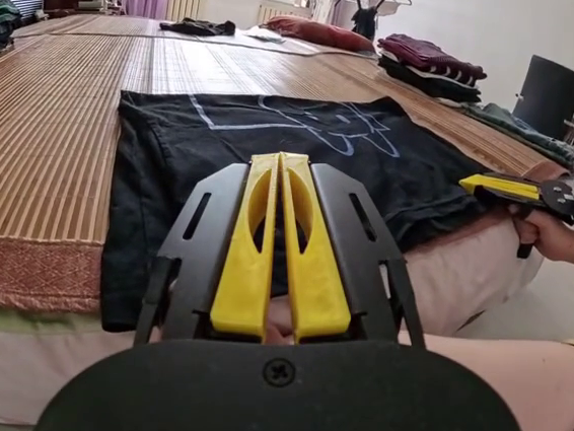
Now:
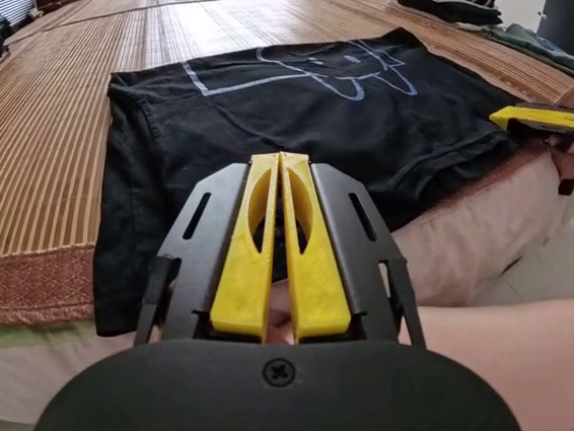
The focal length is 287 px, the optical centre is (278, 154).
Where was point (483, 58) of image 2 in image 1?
[459, 131]
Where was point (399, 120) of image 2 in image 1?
[383, 176]
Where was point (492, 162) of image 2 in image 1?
[462, 220]
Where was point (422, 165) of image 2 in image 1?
[403, 214]
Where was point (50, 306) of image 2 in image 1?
[48, 295]
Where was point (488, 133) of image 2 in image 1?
[459, 195]
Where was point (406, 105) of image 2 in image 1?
[389, 165]
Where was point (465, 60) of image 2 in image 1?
[444, 132]
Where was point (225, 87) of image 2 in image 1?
[230, 125]
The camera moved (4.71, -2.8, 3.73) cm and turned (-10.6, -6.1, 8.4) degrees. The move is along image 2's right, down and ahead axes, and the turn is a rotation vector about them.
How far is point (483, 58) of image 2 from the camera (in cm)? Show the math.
Same point in image 1: (459, 131)
Lens distortion: too large to triangulate
Estimated depth ≈ 73.5 cm
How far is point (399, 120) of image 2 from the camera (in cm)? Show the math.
Same point in image 1: (383, 176)
Lens distortion: too large to triangulate
Estimated depth ≈ 44.2 cm
